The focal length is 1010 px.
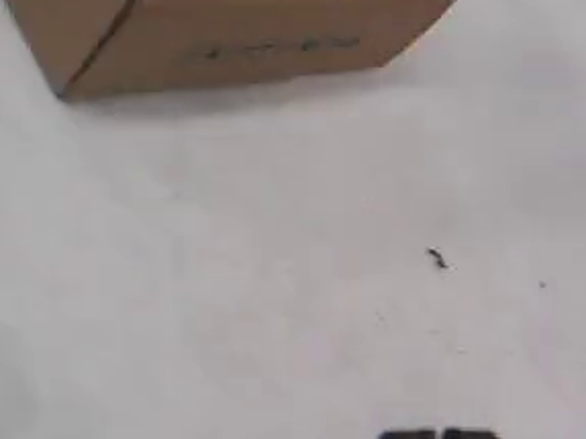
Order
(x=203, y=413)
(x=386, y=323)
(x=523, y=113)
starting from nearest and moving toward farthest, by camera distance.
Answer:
(x=203, y=413), (x=386, y=323), (x=523, y=113)

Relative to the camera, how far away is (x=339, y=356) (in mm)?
323

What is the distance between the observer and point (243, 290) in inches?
12.43

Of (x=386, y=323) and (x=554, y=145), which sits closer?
(x=386, y=323)

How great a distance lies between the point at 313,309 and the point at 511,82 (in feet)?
0.62

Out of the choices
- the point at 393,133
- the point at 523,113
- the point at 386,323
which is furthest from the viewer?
the point at 523,113

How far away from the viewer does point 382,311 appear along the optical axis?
344mm

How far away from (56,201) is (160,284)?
3.7 cm

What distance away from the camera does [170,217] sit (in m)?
0.31

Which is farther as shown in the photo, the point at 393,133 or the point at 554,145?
the point at 554,145

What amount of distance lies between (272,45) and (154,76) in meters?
0.04

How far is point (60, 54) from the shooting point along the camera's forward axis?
0.30m

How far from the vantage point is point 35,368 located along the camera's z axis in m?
0.27

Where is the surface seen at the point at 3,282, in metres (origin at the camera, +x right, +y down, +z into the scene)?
(-0.074, 0.017, 0.274)

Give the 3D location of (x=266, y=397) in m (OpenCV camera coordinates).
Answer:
(-0.008, 0.053, 0.300)

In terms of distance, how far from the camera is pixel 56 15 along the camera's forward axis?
0.984 ft

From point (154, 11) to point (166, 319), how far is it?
0.09 meters

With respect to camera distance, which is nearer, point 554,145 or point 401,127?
point 401,127

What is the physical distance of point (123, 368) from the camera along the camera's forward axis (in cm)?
28.0

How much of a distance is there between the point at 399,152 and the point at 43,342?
0.553 feet

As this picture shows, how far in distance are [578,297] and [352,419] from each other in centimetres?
14.4

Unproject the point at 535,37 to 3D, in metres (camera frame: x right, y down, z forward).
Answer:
(0.121, -0.091, 0.494)

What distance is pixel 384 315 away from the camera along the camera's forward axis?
343 millimetres
